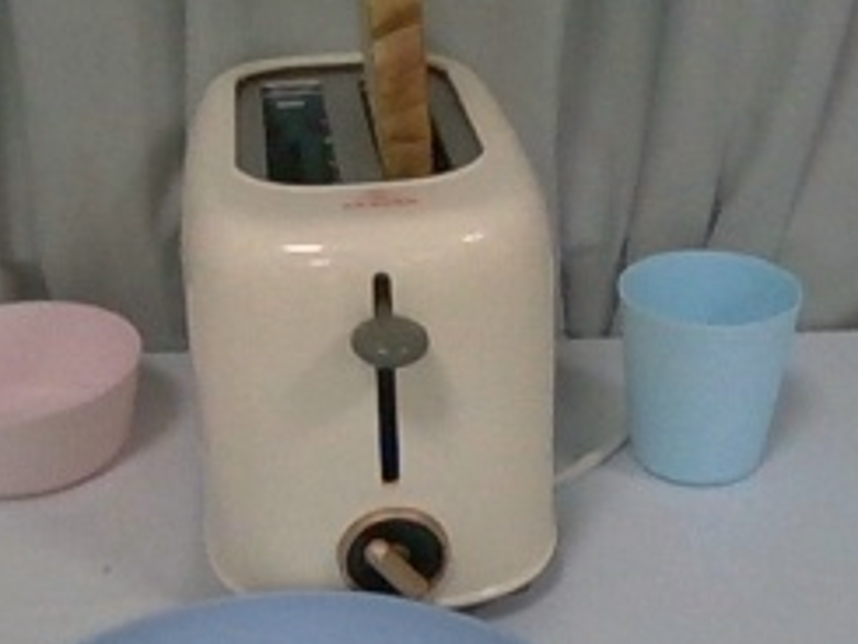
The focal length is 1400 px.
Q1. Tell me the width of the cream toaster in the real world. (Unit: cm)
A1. 12.5

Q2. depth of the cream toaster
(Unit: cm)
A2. 44.9

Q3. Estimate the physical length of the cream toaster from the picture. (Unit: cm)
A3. 18.6

